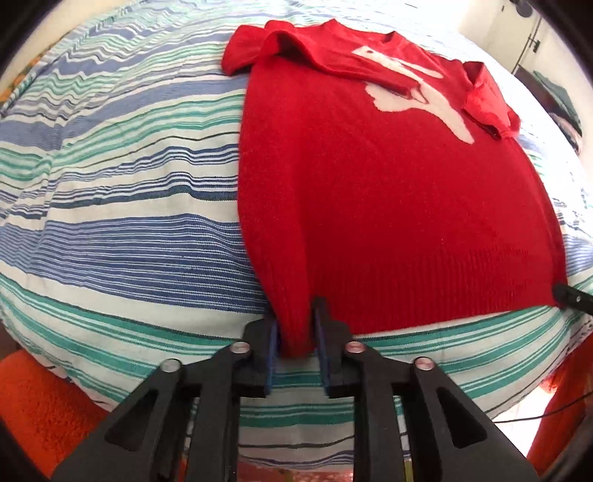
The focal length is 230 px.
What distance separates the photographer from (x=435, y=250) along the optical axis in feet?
0.348

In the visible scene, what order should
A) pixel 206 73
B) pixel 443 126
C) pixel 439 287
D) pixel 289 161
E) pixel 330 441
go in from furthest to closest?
pixel 206 73 → pixel 443 126 → pixel 289 161 → pixel 439 287 → pixel 330 441

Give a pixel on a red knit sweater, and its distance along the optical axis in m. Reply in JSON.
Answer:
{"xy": [389, 193], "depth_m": 0.120}

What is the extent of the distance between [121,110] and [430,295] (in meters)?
0.347

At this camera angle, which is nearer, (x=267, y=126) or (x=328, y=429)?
(x=328, y=429)

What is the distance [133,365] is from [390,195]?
161 mm

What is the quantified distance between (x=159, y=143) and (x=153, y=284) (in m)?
0.120

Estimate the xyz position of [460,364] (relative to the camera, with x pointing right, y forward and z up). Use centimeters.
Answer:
(9.0, 8.5, -6.3)

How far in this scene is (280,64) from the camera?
192 millimetres

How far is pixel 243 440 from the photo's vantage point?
0.246 feet

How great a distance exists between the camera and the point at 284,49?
0.201 meters

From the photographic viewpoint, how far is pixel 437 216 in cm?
11.4

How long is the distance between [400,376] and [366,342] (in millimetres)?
37

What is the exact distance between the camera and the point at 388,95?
174 millimetres

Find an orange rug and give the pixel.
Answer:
[41, 404]

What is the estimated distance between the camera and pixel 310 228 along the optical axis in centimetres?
11.2

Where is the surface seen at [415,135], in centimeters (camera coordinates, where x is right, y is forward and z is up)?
(9.6, 14.4, 8.5)

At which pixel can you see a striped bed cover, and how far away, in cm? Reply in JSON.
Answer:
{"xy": [122, 208], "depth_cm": 12.1}

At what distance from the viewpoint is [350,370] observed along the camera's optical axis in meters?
0.068

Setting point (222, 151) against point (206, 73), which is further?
point (206, 73)
